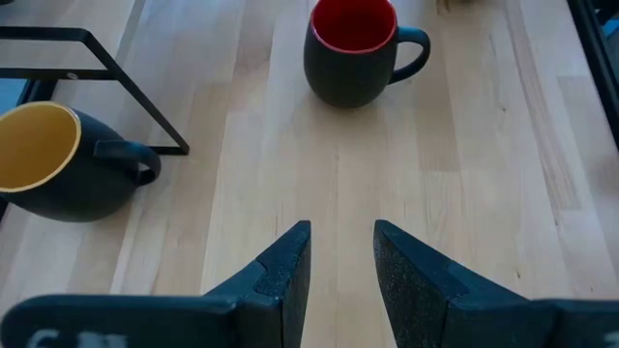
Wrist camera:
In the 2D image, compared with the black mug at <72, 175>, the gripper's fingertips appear lower.
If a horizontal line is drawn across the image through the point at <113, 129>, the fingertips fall below it.
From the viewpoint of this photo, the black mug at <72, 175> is 10.3 inches away.
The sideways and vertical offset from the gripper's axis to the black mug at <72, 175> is 8.4 inches to the left and 1.3 inches down.
